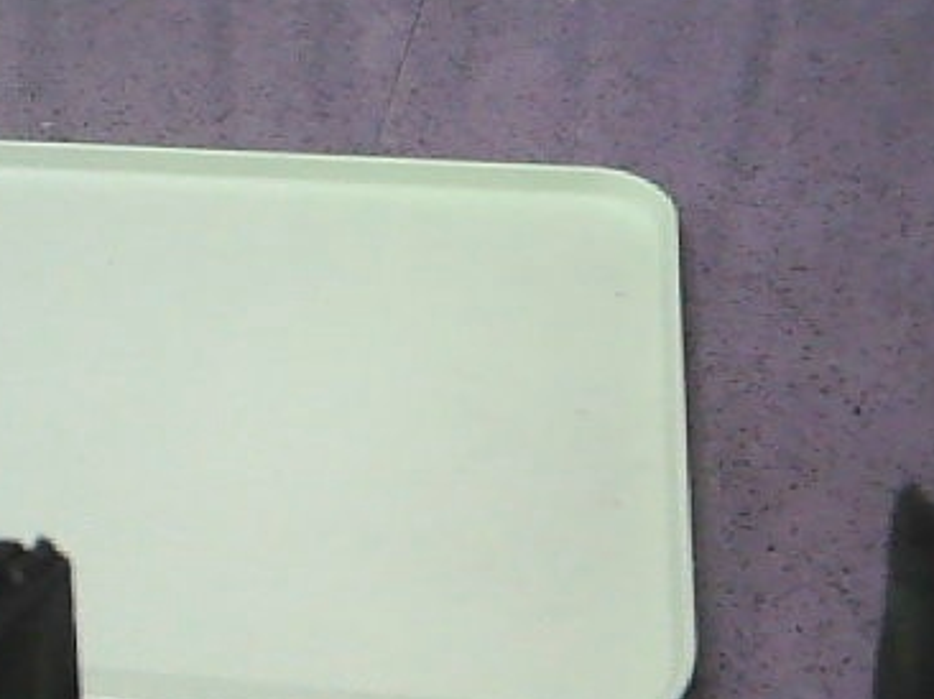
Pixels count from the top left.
Q1. What's the forward offset of the light-green tray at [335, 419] from the fingertips along the tool axis?
A1. 27.0 centimeters

Q2. State the lateral offset of the light-green tray with respect to the gripper tips.
A2. 4.0 centimeters to the left

